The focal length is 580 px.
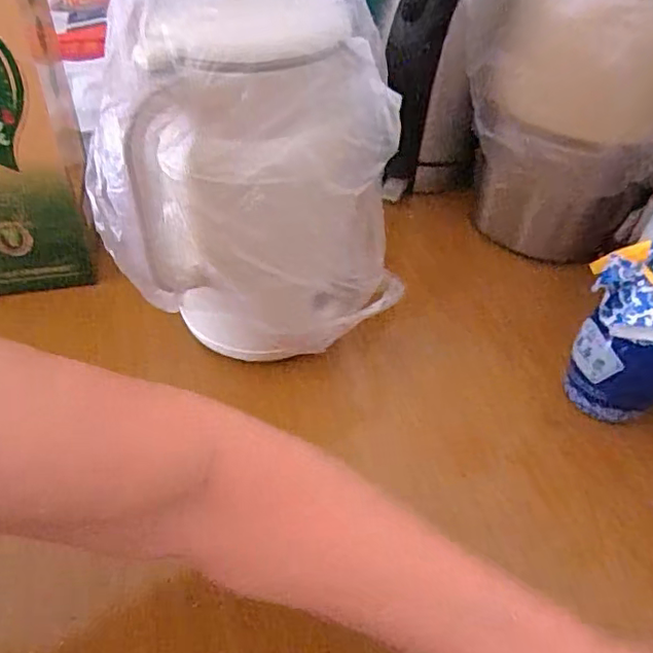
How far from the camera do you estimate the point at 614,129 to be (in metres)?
0.499

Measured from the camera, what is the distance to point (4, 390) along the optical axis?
214 millimetres

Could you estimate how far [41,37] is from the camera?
47.3 centimetres

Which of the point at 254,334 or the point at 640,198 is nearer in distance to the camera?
the point at 254,334

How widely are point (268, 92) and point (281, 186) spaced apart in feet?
0.170

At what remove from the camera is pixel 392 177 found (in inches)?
25.91

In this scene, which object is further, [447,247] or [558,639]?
[447,247]

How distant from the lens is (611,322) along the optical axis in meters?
0.410

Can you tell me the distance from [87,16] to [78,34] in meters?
0.037

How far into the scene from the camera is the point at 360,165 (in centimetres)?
35.1

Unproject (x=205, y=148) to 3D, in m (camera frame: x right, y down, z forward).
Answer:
(-0.074, -0.106, 0.351)

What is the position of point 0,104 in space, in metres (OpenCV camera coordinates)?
(-0.247, -0.167, 0.429)

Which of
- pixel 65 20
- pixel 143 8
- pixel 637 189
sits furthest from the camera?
pixel 65 20

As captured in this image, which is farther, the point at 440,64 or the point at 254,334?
the point at 440,64

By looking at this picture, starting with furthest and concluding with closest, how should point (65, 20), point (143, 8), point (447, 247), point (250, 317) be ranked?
point (65, 20) > point (447, 247) > point (250, 317) > point (143, 8)

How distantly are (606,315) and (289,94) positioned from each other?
25.5 centimetres

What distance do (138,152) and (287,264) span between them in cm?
11.7

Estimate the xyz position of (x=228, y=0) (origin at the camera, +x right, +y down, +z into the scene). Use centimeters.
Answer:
(-5.8, -18.6, 34.4)

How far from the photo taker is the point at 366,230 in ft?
1.296

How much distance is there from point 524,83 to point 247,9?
0.270m

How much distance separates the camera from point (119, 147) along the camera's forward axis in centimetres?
32.6

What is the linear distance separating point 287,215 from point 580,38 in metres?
0.266

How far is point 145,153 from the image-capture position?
1.082 feet
